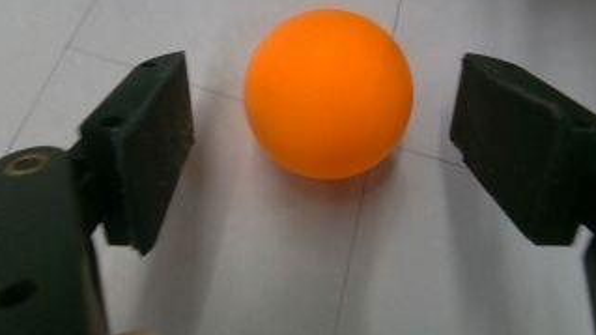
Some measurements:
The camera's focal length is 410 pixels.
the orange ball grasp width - 1.4 in
